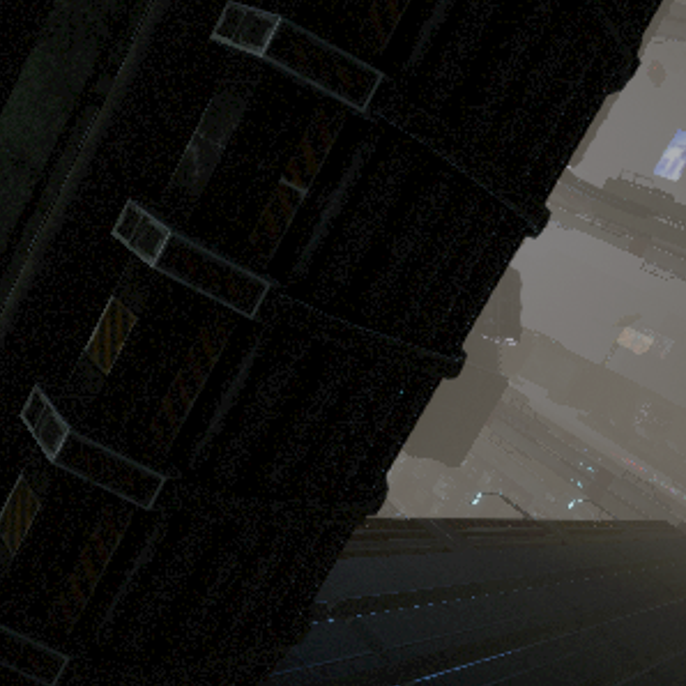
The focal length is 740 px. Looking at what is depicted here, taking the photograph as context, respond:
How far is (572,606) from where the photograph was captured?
13.5 metres

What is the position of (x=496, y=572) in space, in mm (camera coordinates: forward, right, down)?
(12942, 2450, 3698)

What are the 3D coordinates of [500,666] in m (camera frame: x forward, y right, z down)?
(9.87, 1.90, 3.96)

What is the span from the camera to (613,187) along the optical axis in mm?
44079

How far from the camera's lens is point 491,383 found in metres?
43.7

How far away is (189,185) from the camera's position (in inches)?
167

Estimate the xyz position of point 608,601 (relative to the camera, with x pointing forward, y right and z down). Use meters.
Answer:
(14.80, 4.83, 4.69)

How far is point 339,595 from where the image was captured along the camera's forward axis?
9194 millimetres

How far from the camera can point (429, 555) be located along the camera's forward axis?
1196 centimetres

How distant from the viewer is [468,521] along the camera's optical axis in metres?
16.4

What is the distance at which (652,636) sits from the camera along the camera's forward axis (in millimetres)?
14320

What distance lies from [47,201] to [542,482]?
74.0 m

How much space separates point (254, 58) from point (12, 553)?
3.40 m

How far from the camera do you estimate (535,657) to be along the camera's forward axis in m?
10.7

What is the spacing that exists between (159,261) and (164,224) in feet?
0.72
